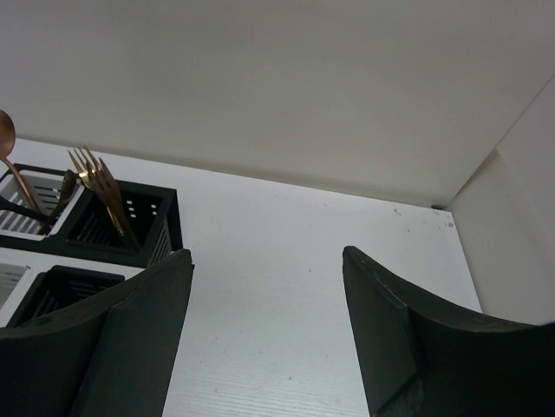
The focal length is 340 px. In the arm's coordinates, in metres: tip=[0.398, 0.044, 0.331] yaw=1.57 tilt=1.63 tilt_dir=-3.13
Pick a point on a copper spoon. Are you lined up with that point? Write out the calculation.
Copper spoon: at (6, 123)
Going straight down, the gripper lands: below the picture
Error right in the picture: about -0.280 m
Error up in the picture: about 0.239 m
Picture right, in the arm's axes = (cos(yaw), sin(yaw)) = (cos(1.57), sin(1.57)) = (0.001, 1.000)
Picture up, in the arm's axes = (-sin(yaw), cos(yaw)) = (-1.000, 0.001)
Move = error right * picture right + error up * picture up = -0.280 * (0.001, 1.000) + 0.239 * (-1.000, 0.001) = (-0.239, -0.280) m
Goal = tip + move = (0.398, 0.044) + (-0.239, -0.280) = (0.159, -0.236) m
Length of the move = sqrt((-0.239)^2 + (-0.280)^2) = 0.368 m
Lined up (within 0.02 m)? 0.368 >= 0.02, so no
